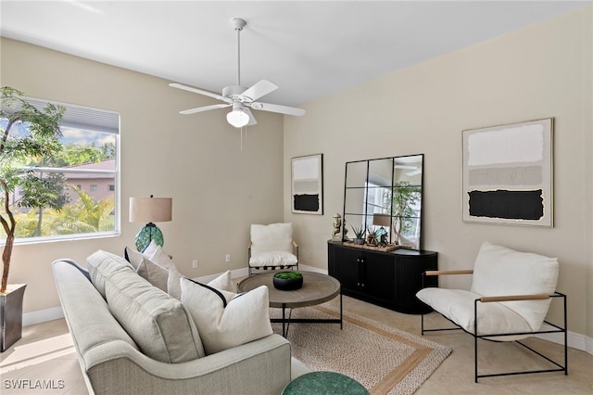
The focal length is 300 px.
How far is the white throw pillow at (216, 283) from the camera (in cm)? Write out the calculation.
Opposite edges: (167, 285), (232, 286)
Actual size ≈ 37.6 cm
Size in pixels = sqrt((232 - 167)^2 + (286 - 285)^2) = 65 px
Distance = focal length * actual size / size in pixels = 300 * 37.6 / 65 = 173.5 cm
